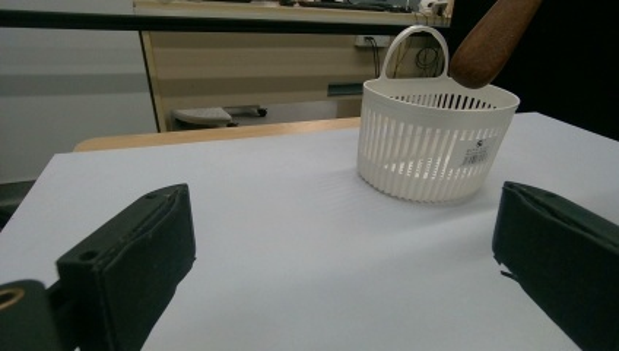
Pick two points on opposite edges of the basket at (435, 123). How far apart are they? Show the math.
True span ~ 15.2 cm
Edge pixels: (365, 81), (490, 166)
Span in pixels = sqrt((490 - 365)**2 + (166 - 81)**2) = 151 px
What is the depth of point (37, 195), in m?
0.294
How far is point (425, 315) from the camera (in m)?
0.207
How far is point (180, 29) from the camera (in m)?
0.949
